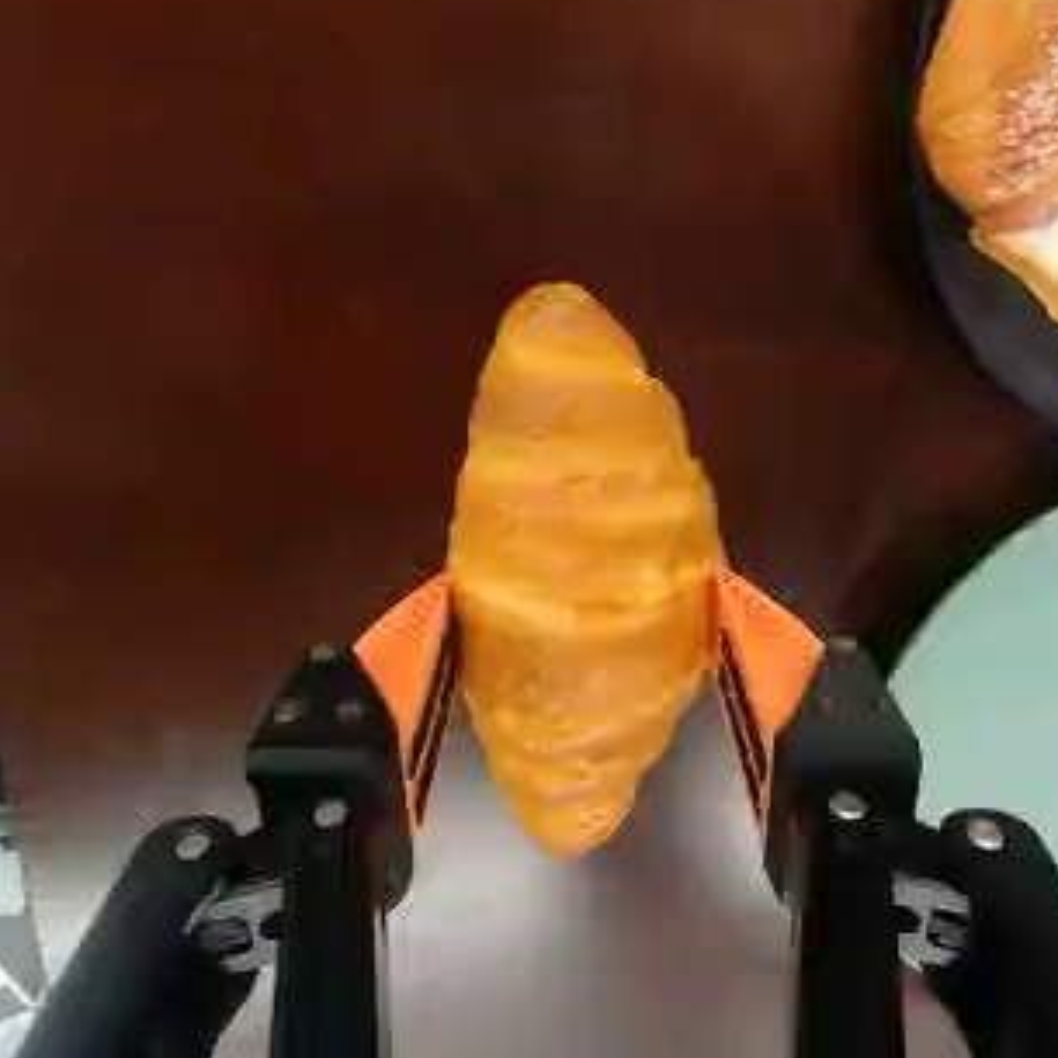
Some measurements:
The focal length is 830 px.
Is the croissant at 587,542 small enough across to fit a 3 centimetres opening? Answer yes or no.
No

